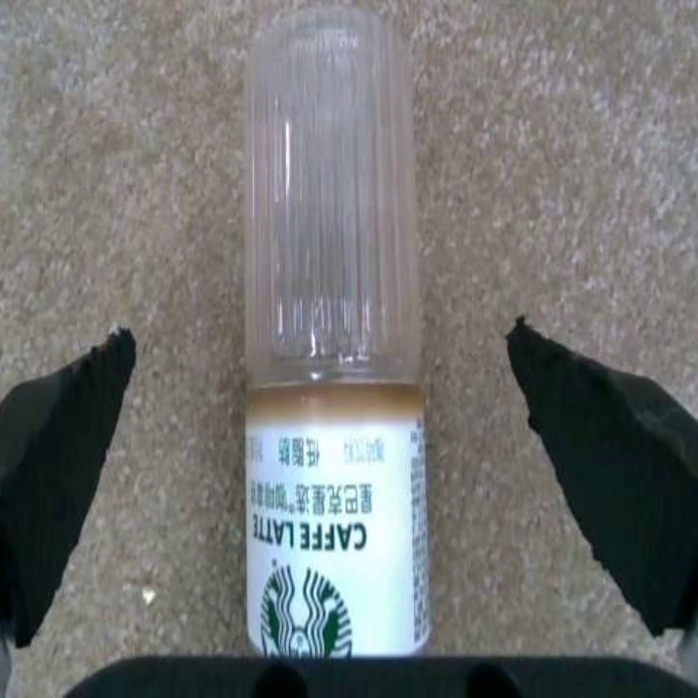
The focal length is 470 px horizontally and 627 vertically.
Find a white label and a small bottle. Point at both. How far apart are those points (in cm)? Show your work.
White label: pixel (335, 491), depth ≈ 11.3 cm
Small bottle: pixel (335, 403), depth ≈ 11.6 cm
Difference across the image ≈ 1.5 cm
Depth difference = 11.6 - 11.3 = 0.3 cm
Distance = sqrt(difference across the image^2 + depth difference^2) = sqrt(1.5^2 + 0.3^2) = 1.5 cm
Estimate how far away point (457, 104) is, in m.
0.179
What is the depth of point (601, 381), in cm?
9.4
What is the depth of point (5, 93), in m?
0.169
